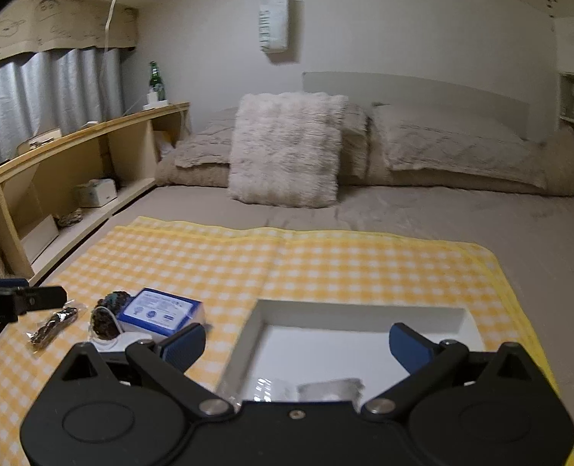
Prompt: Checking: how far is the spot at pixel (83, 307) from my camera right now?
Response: About 44.2 cm.

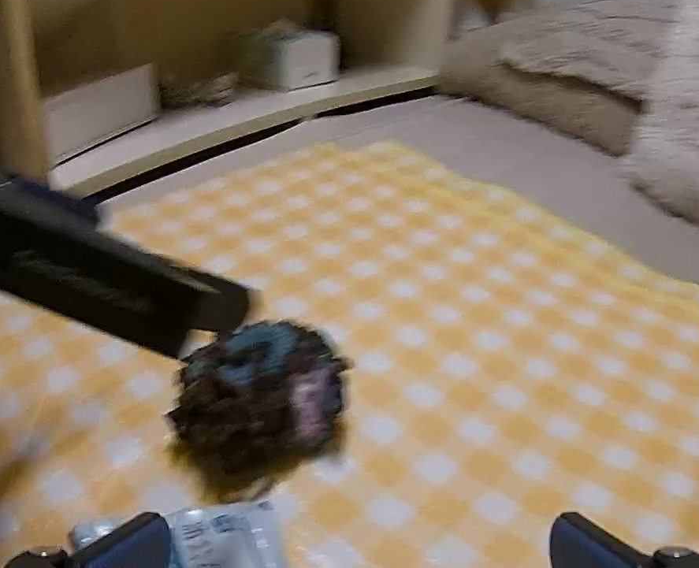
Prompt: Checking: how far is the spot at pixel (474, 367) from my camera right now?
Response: About 36.9 cm.

